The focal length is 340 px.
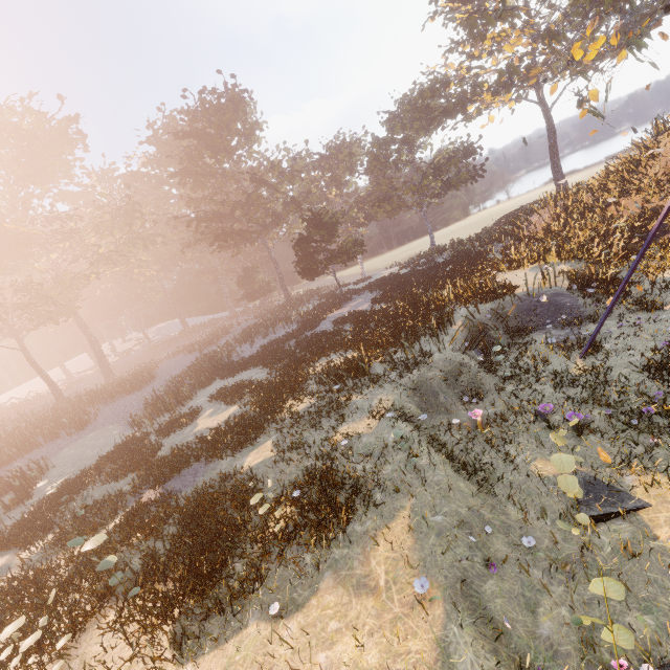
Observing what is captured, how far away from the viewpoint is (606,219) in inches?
749

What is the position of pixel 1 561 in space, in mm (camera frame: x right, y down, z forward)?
(-12208, 8298, 12266)

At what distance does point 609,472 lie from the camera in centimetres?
707

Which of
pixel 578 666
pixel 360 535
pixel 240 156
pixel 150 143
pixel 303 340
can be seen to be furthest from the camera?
pixel 150 143

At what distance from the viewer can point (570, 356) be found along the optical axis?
11.5 metres

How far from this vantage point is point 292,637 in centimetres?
561

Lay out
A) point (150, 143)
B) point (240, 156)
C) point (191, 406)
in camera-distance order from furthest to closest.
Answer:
1. point (150, 143)
2. point (240, 156)
3. point (191, 406)

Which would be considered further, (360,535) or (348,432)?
(348,432)

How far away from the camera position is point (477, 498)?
6.92m

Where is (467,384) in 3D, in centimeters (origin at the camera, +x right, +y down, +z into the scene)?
(460, 173, 1165)

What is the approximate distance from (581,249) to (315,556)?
64.5ft

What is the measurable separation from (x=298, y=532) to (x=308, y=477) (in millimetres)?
1652

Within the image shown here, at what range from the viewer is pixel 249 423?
46.9 ft

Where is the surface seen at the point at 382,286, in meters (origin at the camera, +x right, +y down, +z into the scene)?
(4.35, -4.44, 30.56)

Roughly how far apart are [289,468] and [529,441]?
6.74m

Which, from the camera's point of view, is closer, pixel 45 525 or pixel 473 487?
pixel 473 487

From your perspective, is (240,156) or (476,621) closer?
(476,621)

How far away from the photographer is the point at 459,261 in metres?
27.8

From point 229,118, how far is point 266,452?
4000 centimetres

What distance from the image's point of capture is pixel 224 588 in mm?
7094

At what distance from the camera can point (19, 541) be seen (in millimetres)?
12992

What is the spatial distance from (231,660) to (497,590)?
184 inches

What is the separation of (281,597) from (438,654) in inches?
118
